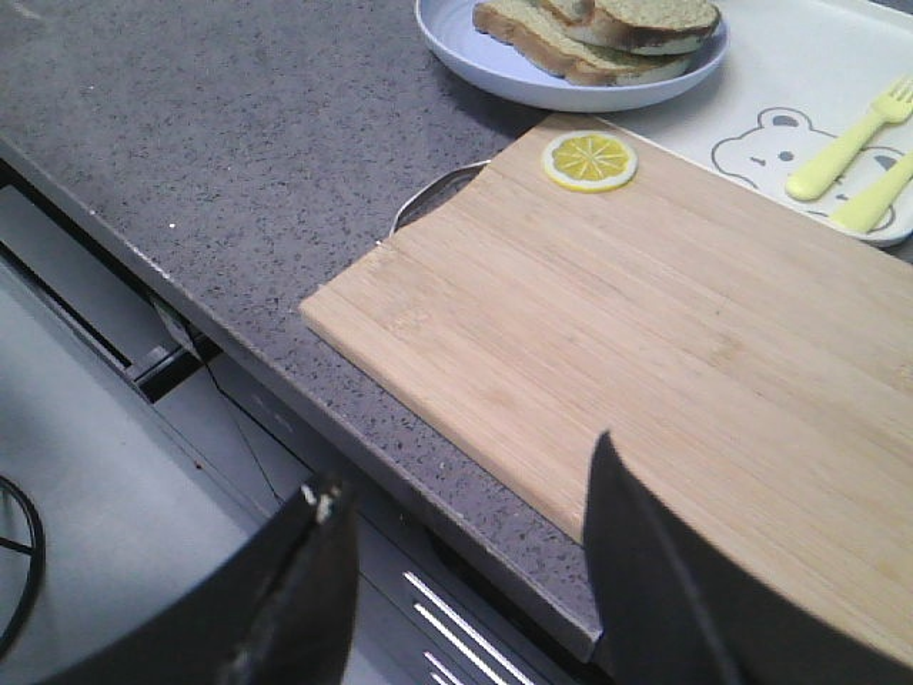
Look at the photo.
**Question:** how much to move the arm left or right and up or down so it lines up with the bread near (642, 27)
[millimeters] Write numbers in words.
**Answer:** Right: one hundred fourteen millimetres / up: ninety millimetres.

**Question:** The lemon slice closer than 200 millimetres to the fingertips?
**Answer:** No.

**Question:** Where does the wooden cutting board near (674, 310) sit laterally compared with the fingertips in millimeters? Write numbers in words.
**Answer:** Right: one hundred eleven millimetres.

**Question:** How far forward, along the gripper's axis, is the wooden cutting board from the tips of the jaws in millimeters? Write numbers in words.
**Answer:** Two hundred forty-nine millimetres.

**Question:** find the forward offset of the bread near (642, 27) from the fingertips along the gripper's axis
[millimeters] Write numbers in words.
**Answer:** Three hundred eighty-eight millimetres.

